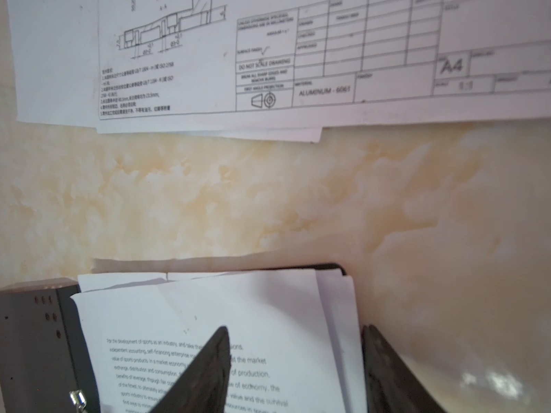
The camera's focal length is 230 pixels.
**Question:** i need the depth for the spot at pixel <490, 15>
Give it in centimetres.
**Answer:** I'd estimate 6.8 centimetres.

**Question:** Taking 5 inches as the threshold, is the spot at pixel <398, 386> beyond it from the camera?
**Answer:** no

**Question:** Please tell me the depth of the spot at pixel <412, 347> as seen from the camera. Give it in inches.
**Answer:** That's 3.5 inches.

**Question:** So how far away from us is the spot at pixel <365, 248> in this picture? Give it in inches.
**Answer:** I'd say 3.7 inches.

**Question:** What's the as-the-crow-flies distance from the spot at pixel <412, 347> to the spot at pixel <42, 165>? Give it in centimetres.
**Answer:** The distance is about 30.8 centimetres.

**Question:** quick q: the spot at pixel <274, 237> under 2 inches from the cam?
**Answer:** no

